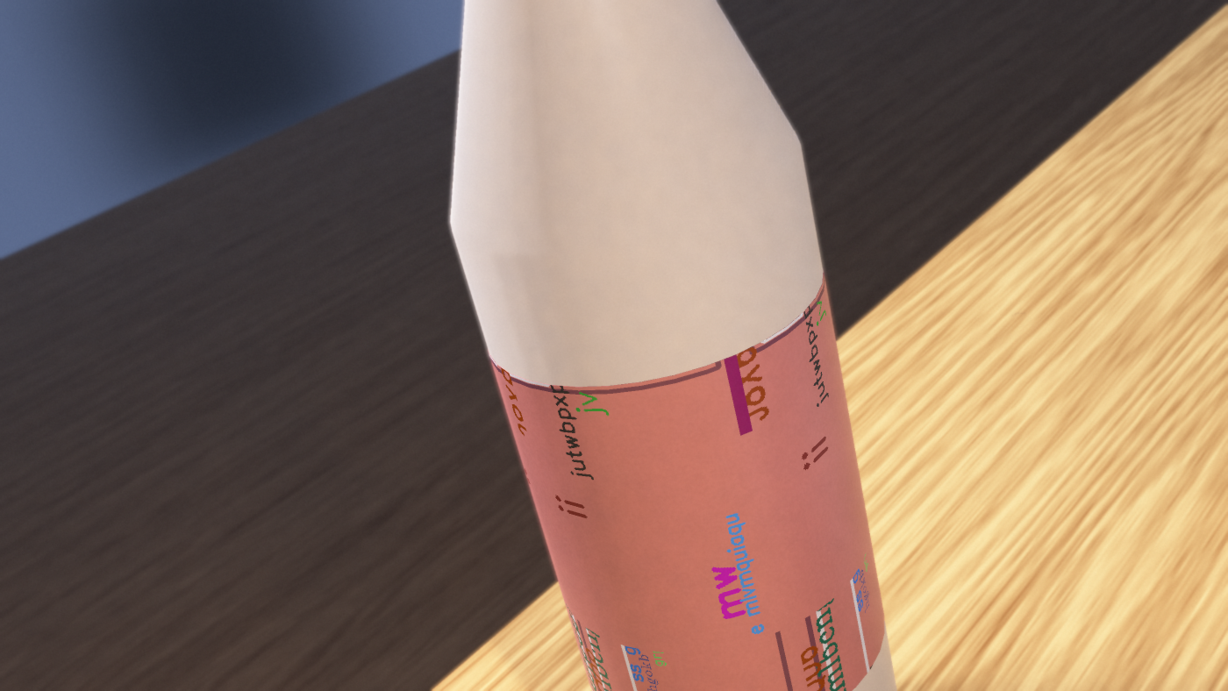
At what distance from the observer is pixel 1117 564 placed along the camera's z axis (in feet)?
1.036

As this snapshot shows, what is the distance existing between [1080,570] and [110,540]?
239.4cm

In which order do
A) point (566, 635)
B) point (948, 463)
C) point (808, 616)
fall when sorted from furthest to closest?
point (948, 463) → point (566, 635) → point (808, 616)

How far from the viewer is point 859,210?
3036mm

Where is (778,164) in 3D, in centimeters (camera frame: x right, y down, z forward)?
(2.6, -2.8, 20.4)

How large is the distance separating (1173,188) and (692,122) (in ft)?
1.194

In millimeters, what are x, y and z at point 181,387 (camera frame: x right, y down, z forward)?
(-997, 96, 3029)

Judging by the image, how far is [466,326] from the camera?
296.1 centimetres

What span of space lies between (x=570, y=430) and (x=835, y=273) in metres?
2.598

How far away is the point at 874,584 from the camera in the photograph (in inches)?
9.72

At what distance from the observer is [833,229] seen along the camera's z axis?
297.4cm

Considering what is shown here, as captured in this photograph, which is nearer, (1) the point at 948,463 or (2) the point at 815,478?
(2) the point at 815,478

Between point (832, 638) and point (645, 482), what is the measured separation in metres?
0.050

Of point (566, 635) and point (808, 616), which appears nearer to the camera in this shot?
point (808, 616)

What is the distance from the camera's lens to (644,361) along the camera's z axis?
0.203 metres

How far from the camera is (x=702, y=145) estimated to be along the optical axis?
0.195m

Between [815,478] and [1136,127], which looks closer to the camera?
[815,478]

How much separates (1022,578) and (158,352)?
318.6 cm

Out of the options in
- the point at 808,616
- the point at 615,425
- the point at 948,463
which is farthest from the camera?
the point at 948,463

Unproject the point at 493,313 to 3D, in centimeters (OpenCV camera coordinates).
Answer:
(-1.9, -0.5, 21.3)

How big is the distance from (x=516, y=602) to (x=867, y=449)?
1647 millimetres

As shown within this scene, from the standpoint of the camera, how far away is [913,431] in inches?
15.30

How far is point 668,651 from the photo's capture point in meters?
0.229
